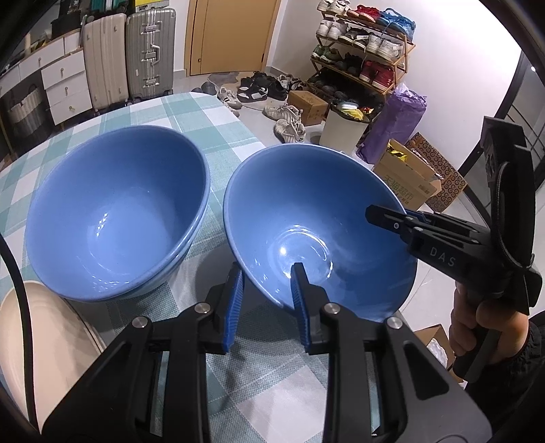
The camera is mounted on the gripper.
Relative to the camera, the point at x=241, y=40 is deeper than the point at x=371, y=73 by 72 centimetres.
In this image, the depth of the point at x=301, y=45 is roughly 186 centimetres.
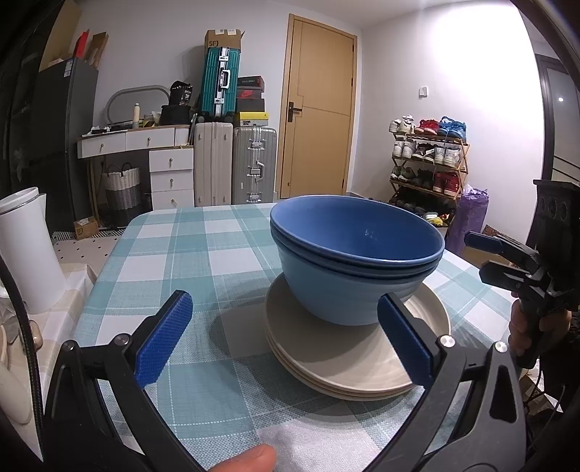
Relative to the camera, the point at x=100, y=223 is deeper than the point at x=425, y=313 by 141 centimetres.
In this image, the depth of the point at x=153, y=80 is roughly 161 centimetres.
